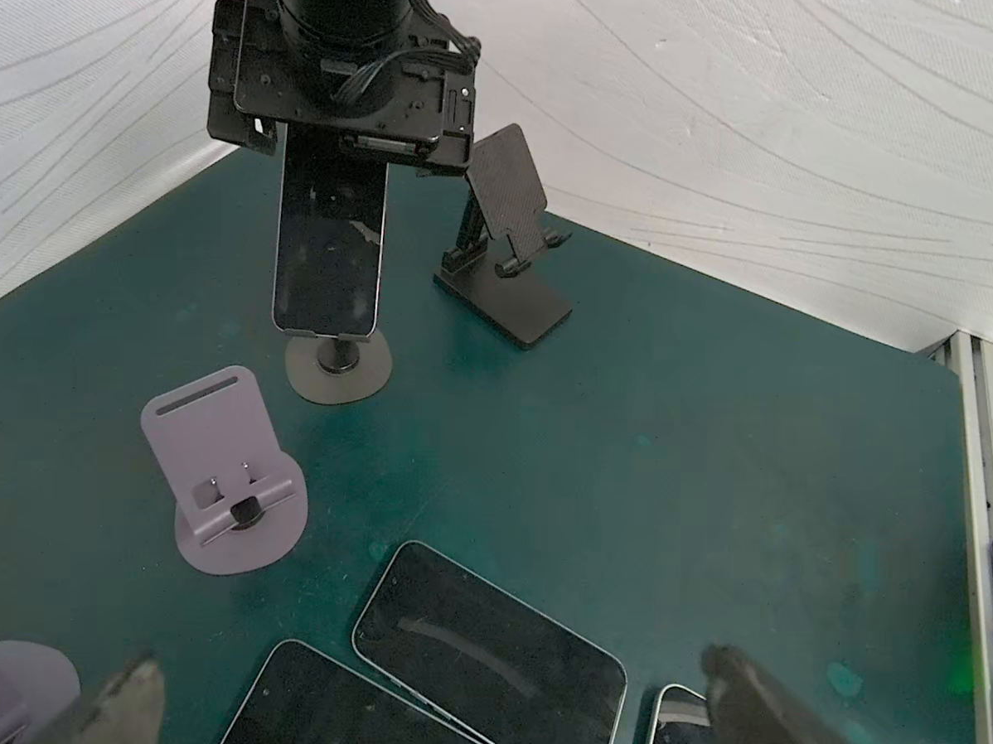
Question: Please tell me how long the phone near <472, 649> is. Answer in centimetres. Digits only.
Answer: 14.8

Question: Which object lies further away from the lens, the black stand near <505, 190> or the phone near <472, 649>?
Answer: black stand

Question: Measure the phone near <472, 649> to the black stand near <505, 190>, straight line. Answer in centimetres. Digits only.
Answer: 30.3

